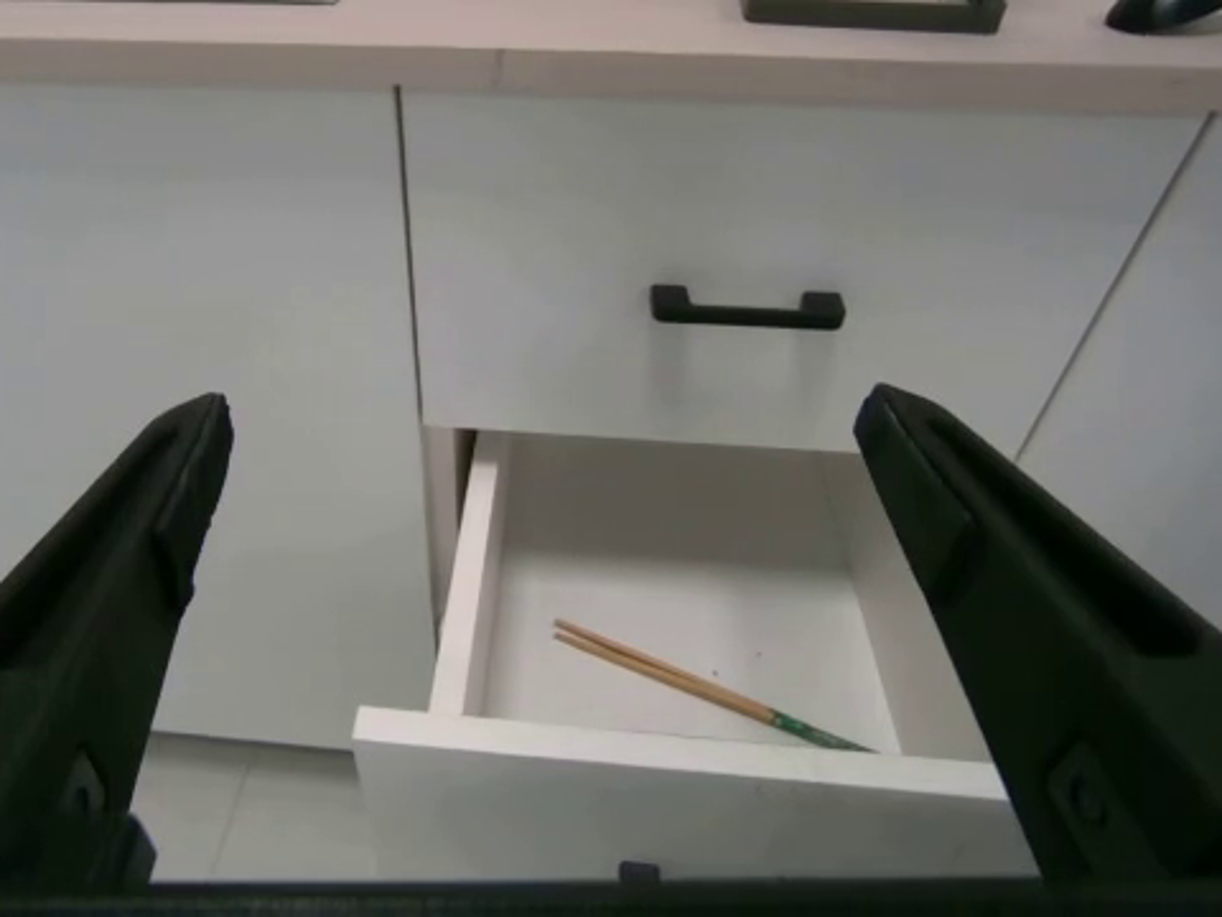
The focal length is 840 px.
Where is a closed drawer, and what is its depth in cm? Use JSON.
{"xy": [546, 230], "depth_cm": 44.8}
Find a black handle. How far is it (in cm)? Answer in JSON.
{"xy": [749, 312], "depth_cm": 44.7}
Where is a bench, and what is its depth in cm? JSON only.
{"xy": [187, 39], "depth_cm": 38.6}
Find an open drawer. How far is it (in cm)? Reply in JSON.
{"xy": [673, 755], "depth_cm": 38.7}
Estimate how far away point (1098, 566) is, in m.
0.089
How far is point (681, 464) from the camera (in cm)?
76.5
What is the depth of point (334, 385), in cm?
53.1
